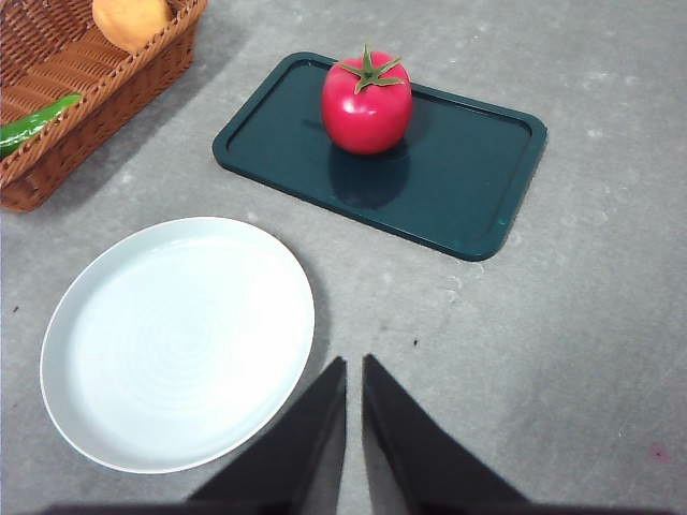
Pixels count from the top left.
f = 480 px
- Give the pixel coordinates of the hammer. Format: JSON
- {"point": null}
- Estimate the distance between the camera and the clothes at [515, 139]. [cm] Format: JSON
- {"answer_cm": null}
